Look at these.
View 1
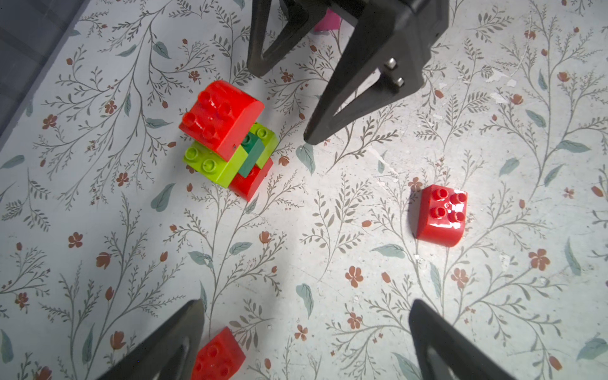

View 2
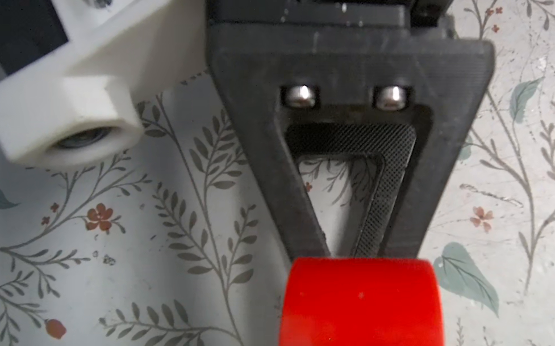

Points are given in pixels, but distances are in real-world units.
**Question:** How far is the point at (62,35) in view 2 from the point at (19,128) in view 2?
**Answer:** approximately 1.1 in

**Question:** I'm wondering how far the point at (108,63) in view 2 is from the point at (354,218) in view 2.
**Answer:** approximately 4.2 in

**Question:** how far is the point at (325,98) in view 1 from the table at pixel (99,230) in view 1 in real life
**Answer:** approximately 10.6 in

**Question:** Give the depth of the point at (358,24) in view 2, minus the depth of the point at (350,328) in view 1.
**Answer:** -4.1 in

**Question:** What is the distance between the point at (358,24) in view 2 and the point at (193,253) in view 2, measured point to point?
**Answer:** approximately 5.1 in

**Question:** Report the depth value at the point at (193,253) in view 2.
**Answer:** approximately 7.3 in

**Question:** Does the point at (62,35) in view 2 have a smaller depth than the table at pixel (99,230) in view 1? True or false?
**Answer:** true

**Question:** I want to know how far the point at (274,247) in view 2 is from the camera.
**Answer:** approximately 7.0 in

